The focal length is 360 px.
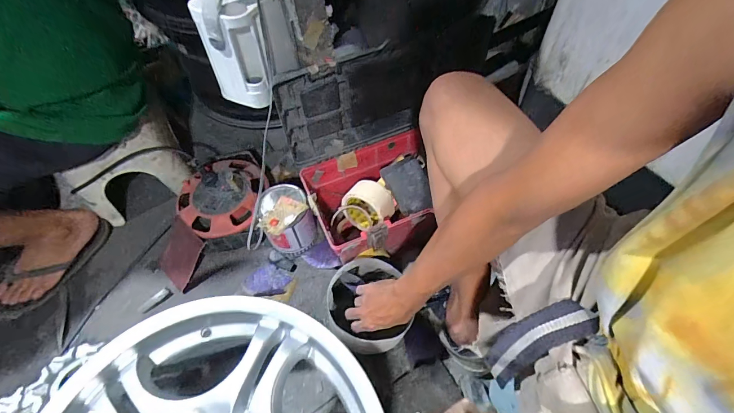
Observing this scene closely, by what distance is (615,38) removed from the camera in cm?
43.8

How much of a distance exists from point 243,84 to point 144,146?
11.82 inches

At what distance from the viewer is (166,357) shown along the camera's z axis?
1.730 feet

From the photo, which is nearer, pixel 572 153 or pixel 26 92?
pixel 572 153

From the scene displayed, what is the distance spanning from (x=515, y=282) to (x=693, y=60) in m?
0.284

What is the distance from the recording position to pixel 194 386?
0.650m

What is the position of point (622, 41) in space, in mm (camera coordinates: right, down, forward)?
(311, -201, 434)

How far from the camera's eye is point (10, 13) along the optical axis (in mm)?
460

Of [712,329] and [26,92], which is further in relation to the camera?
[26,92]

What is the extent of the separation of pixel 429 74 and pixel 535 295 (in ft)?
1.552

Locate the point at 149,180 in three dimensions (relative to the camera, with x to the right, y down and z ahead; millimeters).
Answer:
(-506, -60, 827)

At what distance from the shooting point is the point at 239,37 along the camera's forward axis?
0.543m

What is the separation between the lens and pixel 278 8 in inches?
20.31

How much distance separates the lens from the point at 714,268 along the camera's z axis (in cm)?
21.4

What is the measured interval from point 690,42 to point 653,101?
0.122ft

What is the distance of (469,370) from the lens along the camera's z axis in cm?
62.6

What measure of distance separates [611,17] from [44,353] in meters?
1.071

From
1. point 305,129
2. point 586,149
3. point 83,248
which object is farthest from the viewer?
point 83,248

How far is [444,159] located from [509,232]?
0.143 metres

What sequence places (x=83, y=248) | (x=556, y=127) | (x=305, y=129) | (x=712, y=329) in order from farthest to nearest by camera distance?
(x=83, y=248) → (x=305, y=129) → (x=556, y=127) → (x=712, y=329)

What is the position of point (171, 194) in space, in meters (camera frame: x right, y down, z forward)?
(-0.477, -0.028, 0.866)

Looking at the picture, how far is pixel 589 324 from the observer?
1.098 feet

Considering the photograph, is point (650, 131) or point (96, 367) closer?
point (650, 131)
